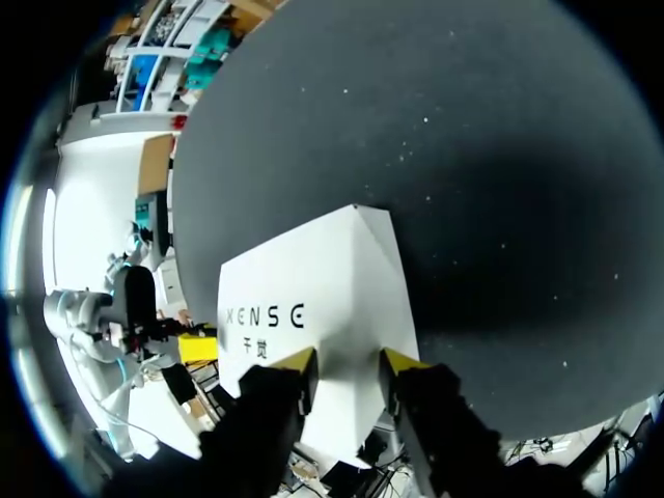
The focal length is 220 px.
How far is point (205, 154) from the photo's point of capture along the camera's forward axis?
32.1 centimetres

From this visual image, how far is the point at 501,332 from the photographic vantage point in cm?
11.6

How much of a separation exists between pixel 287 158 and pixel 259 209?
0.07 meters

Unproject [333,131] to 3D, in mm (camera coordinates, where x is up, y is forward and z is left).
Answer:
(116, 161, 12)

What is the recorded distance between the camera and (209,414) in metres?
1.66

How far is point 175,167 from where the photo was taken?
1.621 feet

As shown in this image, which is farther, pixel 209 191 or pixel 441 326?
pixel 209 191

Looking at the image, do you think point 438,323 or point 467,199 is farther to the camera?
point 438,323

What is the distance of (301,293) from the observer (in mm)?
141

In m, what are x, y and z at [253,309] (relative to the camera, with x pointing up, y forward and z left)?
(-0.038, 0.177, 0.083)

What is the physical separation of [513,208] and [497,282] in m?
0.05

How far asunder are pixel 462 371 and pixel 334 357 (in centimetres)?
10.2

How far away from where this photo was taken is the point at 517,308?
108 millimetres

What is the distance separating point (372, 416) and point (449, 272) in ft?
0.34

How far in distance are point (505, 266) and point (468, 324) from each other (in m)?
0.05

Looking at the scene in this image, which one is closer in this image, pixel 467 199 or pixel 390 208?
pixel 467 199

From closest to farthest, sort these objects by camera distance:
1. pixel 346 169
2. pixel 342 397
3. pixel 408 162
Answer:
pixel 342 397
pixel 408 162
pixel 346 169

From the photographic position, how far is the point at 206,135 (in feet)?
1.04

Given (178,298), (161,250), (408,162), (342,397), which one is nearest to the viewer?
(342,397)

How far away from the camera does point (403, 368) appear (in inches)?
3.44

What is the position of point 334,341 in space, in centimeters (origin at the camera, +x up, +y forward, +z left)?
(-4.3, 11.9, 0.7)

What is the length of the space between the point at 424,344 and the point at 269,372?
11.9cm

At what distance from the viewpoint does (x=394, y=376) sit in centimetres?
8.5
